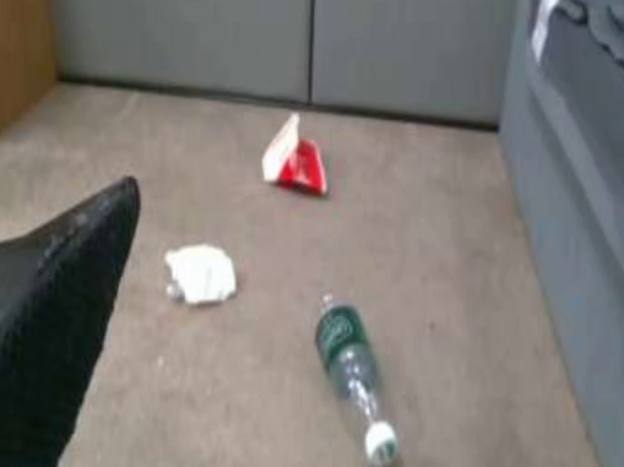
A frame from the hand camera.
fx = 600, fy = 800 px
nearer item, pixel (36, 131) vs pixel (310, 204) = Pixel (310, 204)
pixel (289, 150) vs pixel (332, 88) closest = Pixel (289, 150)
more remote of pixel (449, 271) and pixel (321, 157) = Pixel (321, 157)
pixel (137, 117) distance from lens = 124 centimeters
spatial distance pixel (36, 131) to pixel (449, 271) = 82 centimeters
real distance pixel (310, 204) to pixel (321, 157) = 15 centimeters
